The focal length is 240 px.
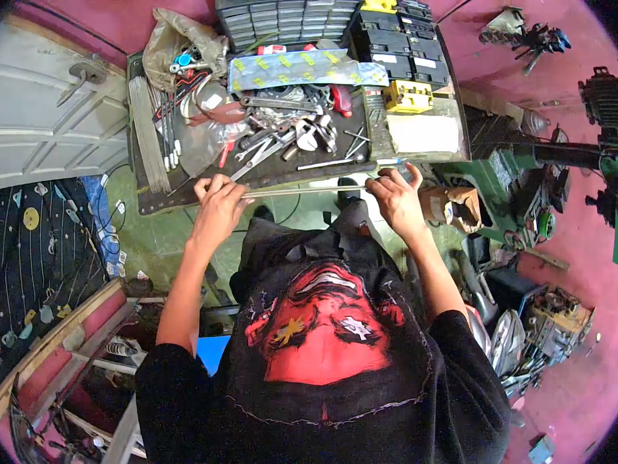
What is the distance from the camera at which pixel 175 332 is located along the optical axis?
0.350 metres

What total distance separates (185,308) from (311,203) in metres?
1.047

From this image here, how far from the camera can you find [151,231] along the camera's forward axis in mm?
1280

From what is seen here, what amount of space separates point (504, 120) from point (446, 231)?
2.824ft

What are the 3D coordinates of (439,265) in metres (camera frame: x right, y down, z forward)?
(0.242, 0.061, 0.393)

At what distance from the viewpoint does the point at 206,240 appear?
39.6cm

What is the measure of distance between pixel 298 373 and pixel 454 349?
0.857ft

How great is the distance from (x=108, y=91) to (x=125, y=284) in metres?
1.322

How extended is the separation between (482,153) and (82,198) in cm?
239.4

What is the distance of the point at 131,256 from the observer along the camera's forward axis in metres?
1.277

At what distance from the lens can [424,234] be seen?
0.408 meters

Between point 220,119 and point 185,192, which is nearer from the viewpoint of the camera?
point 220,119

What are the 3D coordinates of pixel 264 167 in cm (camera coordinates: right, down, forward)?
(-10.6, -15.5, 55.2)

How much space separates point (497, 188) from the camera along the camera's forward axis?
2.975 feet

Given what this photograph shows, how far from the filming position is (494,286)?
147.0cm

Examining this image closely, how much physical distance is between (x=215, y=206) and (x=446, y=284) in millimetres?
440

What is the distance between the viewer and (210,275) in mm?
1363

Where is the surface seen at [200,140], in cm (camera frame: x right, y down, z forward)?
(-25.0, -21.3, 48.3)

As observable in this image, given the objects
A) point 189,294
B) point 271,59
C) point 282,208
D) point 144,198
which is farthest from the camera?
point 282,208

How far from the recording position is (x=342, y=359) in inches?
8.53

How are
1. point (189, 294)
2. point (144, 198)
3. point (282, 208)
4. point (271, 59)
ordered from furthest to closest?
point (282, 208) → point (144, 198) → point (271, 59) → point (189, 294)

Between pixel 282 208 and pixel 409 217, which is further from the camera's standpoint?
pixel 282 208

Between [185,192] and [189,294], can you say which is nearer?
[189,294]
